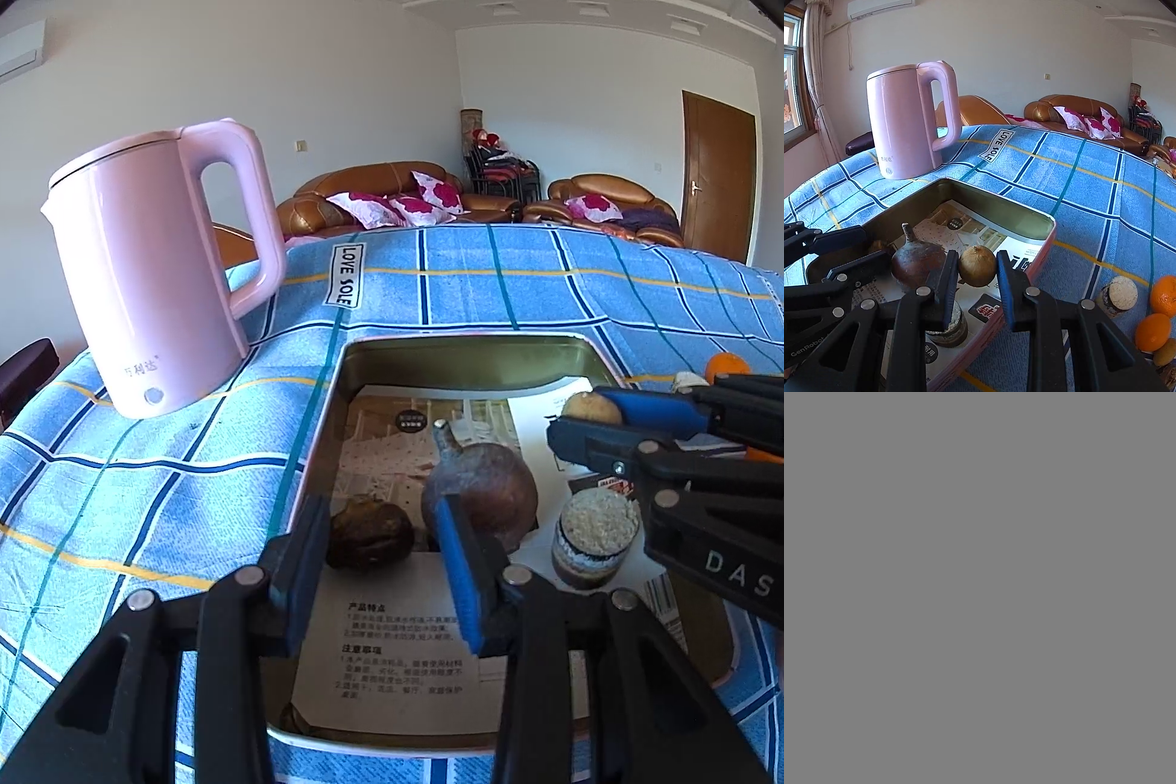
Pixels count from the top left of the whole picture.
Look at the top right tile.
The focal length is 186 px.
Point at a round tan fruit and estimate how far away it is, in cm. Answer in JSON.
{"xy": [977, 265], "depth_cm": 10.5}
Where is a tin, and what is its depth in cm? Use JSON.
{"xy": [997, 205], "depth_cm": 19.4}
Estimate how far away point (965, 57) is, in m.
1.64
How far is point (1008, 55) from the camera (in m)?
1.72
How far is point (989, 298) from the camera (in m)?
0.14
